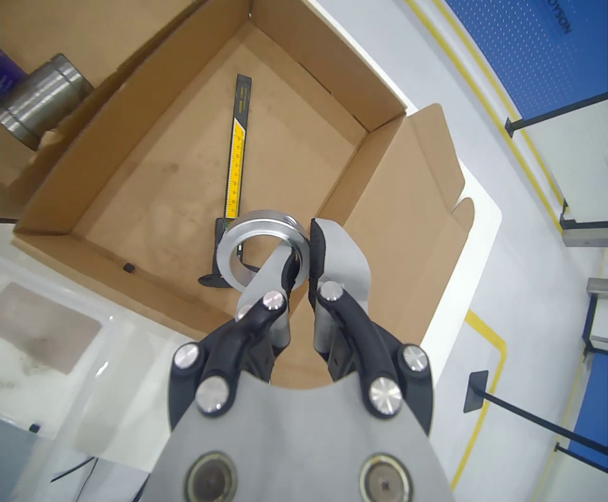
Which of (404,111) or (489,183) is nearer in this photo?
(404,111)

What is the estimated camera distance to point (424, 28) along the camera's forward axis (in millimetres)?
1508

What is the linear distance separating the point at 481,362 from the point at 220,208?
2.260 metres

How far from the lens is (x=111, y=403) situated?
0.211 m

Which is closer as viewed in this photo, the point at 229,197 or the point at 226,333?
the point at 226,333

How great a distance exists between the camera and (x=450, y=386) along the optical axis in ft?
5.032

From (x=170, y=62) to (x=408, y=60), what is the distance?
182.1 centimetres

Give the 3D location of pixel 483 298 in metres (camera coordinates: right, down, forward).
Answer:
(1.367, 0.429, 1.681)

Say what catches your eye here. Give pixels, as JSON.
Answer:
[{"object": "shiny silver metal ring", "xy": [260, 222]}]

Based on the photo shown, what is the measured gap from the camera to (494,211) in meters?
0.436

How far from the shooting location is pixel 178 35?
0.572 feet

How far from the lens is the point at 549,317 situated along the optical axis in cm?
215.4

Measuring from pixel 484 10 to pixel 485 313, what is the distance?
214.3 cm

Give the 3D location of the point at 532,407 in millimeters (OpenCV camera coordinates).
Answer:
(2306, 1669, 2060)

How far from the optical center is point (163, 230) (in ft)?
0.741

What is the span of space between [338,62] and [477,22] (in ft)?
7.039

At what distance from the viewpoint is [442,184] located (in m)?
0.336

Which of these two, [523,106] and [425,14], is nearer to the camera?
[425,14]
